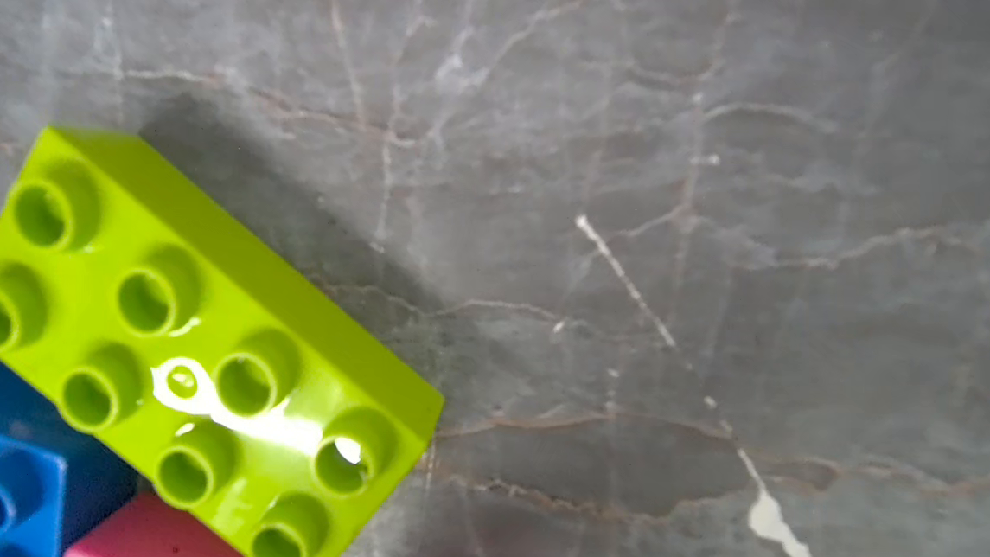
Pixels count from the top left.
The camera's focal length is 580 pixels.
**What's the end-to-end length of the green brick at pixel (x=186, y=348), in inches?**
about 2.4 inches

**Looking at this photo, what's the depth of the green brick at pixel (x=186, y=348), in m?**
about 0.080 metres

